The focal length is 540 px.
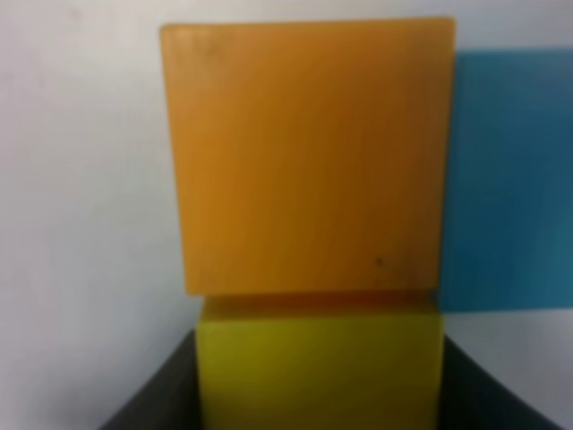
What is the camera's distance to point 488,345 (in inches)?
4.28

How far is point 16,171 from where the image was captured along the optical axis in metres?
0.127

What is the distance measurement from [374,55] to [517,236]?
0.144ft

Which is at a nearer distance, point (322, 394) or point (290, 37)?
point (290, 37)

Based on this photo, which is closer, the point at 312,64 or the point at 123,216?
the point at 312,64

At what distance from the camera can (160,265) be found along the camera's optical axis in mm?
134

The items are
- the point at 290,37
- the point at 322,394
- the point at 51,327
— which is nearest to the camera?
the point at 290,37

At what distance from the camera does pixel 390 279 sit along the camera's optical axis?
10.2cm

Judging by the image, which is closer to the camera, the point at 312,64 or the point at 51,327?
the point at 312,64

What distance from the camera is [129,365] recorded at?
10.4 centimetres

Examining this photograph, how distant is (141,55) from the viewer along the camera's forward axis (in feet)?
0.396

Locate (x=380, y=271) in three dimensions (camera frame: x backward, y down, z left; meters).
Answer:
(-0.101, 0.010, -0.017)

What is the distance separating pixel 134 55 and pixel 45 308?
66mm

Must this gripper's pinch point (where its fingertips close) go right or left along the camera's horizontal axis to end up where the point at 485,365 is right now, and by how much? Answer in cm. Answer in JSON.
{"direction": "right", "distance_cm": 3.7}

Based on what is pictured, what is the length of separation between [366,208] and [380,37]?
0.028 meters

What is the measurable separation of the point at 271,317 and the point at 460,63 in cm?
5.6

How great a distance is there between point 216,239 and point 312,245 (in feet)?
0.057

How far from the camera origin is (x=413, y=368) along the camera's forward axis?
0.354ft

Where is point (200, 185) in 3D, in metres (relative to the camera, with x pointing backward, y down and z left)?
(-0.094, -0.005, 0.015)

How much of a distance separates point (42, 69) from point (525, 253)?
0.353ft

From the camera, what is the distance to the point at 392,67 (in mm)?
89

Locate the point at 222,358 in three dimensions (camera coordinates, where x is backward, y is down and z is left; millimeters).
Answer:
(-105, 28, 13)

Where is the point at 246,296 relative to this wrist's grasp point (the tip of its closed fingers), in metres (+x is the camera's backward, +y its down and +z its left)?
(0.011, -0.014, 0.011)

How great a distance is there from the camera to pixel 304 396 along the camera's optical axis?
108 mm

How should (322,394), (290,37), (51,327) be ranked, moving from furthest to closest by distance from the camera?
(51,327), (322,394), (290,37)

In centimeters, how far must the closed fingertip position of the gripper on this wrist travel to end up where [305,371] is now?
1.4
